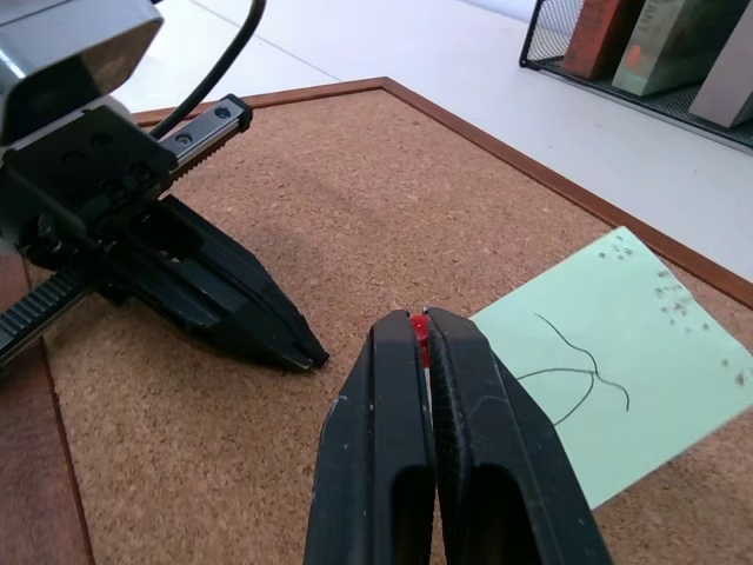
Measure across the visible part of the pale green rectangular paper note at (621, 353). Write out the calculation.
True span ≈ 6.5 cm
Edges: (564, 261), (682, 450)
Span in pixels = √((682 − 564)² + (450 − 261)²) = 223 px
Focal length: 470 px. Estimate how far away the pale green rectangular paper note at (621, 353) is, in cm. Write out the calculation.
Distance = focal length × true span ÷ span in pixels = 470 × 6.5 ÷ 223 = 13.7 cm
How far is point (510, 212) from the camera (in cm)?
24.9
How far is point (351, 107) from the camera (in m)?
0.335
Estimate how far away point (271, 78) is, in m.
0.391
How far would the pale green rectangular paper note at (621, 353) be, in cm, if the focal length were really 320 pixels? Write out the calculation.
Distance = focal length × true span ÷ span in pixels = 320 × 6.5 ÷ 223 = 9.3 cm
